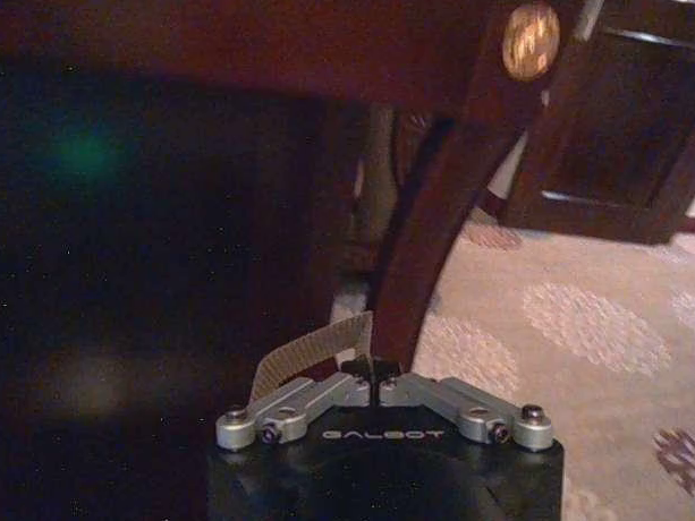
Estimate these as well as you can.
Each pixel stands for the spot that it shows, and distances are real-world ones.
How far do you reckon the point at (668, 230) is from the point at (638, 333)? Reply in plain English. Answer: Approximately 0.96 m.
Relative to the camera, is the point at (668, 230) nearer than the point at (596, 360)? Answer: no
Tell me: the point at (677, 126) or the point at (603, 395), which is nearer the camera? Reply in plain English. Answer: That would be the point at (603, 395).
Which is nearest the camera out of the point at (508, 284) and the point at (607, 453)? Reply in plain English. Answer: It's the point at (607, 453).
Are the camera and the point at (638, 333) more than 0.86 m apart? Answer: yes
